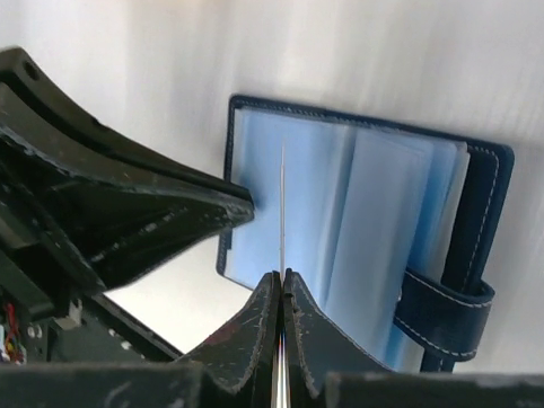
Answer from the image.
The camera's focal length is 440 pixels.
Of point (0, 234) and point (321, 248), the one sitting further away is point (321, 248).
The estimated depth of point (373, 92) from the camera is 7.6 in.
Going straight from point (321, 248) to point (69, 159) covers 4.5 in.
The distance of point (152, 154) from point (373, 92) is about 4.0 in.
A string stretched from point (514, 245) to point (0, 234) would measure 7.5 in.
The depth of point (152, 154) is 8.0 in.
